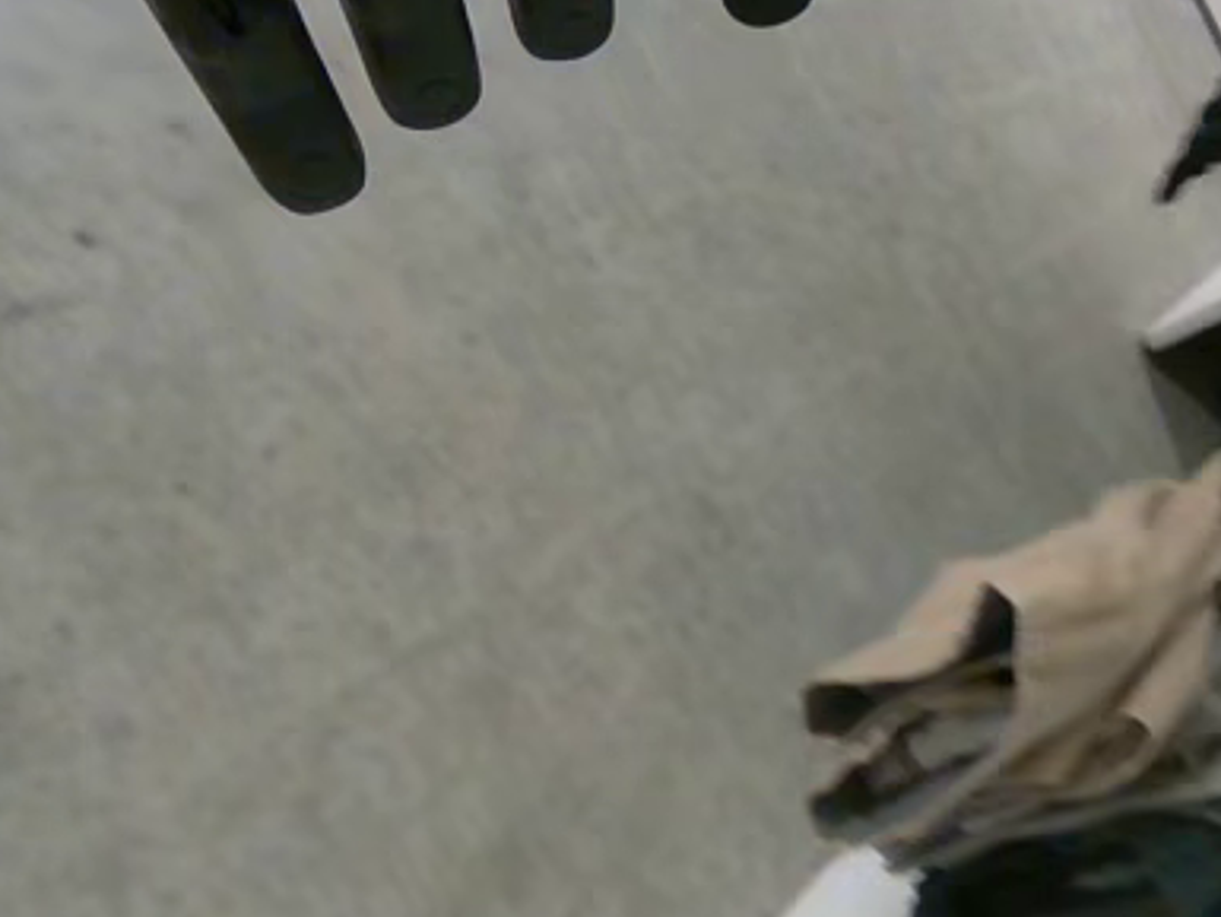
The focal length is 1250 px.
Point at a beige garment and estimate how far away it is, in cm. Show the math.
Position in the image: (1117, 598)
Edges: (1046, 536), (1149, 765)
Apparent size = sqrt((1149 - 1046)^2 + (765 - 536)^2) = 251 px
Real size ≈ 10.0 cm
Distance = focal length * real size / apparent size = 1250 * 10.0 / 251 = 49.8 cm
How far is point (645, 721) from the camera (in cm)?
86.4
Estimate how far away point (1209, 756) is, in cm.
52.1
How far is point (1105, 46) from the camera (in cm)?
203.0
